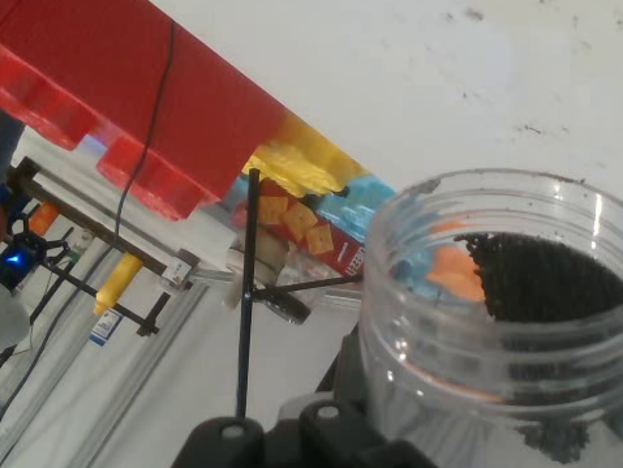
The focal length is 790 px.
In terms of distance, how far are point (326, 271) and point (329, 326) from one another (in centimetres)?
57.5

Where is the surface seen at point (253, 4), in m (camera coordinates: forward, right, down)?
(0.549, -0.040, -0.159)

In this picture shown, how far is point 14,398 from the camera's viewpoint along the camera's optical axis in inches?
122.62

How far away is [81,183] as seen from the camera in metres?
1.85

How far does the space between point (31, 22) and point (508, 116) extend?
561 mm

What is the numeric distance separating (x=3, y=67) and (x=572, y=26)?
2.173 feet

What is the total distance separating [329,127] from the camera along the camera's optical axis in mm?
673

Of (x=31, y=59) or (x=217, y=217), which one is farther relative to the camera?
(x=217, y=217)

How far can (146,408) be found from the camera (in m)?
2.51

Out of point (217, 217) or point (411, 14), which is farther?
point (217, 217)

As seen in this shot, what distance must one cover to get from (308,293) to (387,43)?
69.5cm

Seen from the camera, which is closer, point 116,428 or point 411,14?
point 411,14

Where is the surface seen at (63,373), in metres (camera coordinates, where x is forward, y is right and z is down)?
(3.060, -0.940, 0.530)

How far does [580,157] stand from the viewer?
1.591 ft

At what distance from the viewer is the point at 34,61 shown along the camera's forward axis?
839 millimetres

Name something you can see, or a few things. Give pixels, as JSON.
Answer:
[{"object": "jar", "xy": [516, 323]}]

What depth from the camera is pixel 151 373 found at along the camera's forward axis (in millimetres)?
2590

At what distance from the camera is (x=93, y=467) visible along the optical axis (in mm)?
2595
